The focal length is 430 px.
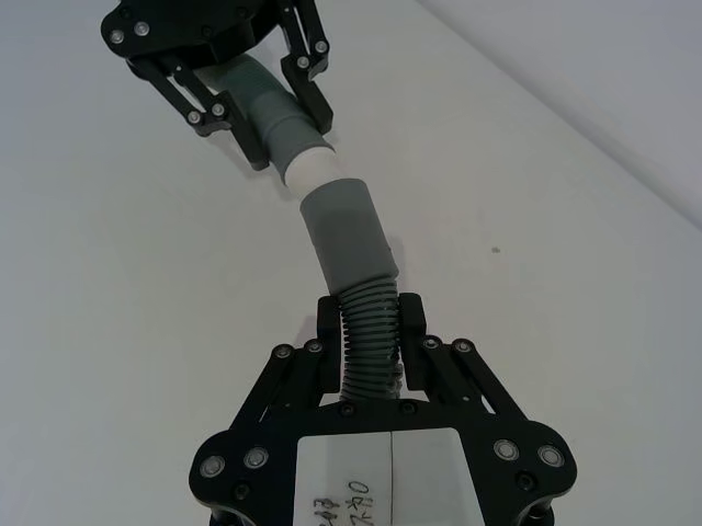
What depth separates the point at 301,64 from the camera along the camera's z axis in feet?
0.533

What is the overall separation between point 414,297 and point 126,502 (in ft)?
0.523

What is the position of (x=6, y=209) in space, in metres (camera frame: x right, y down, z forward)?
(-0.212, -0.032, 0.260)

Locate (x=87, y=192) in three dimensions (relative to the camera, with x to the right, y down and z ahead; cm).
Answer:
(-16.8, -4.5, 27.0)

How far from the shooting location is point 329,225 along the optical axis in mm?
165

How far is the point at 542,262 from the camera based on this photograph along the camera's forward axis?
267 millimetres

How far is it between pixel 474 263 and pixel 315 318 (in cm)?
10.3

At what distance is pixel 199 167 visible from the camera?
0.935ft

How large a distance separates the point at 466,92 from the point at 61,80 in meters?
0.307

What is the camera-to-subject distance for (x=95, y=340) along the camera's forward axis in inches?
8.90

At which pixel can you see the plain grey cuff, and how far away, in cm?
(346, 236), 16.3 cm

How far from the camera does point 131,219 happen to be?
0.862 ft

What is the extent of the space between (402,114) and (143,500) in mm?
288

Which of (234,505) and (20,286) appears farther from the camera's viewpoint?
(20,286)

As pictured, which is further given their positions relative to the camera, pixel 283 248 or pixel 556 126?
pixel 556 126

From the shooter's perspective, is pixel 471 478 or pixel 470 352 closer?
pixel 471 478

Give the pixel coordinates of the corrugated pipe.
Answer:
(368, 334)

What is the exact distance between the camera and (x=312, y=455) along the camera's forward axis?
102 mm

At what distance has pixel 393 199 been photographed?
283 mm
